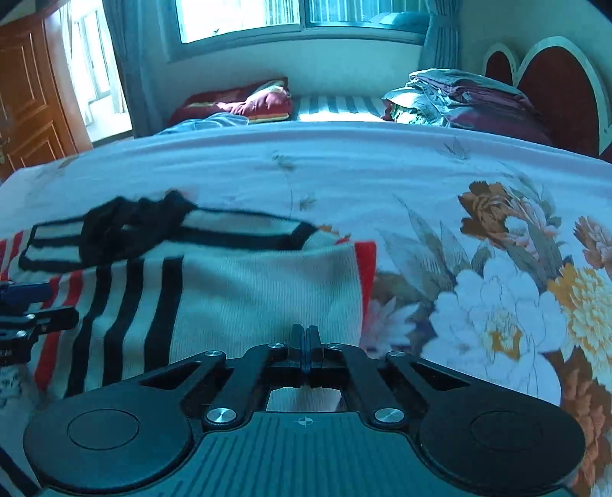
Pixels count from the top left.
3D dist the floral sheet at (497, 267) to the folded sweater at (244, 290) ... 20.2 centimeters.
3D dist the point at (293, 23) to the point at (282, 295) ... 182.9 centimeters.
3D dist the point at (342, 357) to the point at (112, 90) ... 433.0 centimeters.
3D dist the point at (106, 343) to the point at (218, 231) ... 13.5 centimeters.
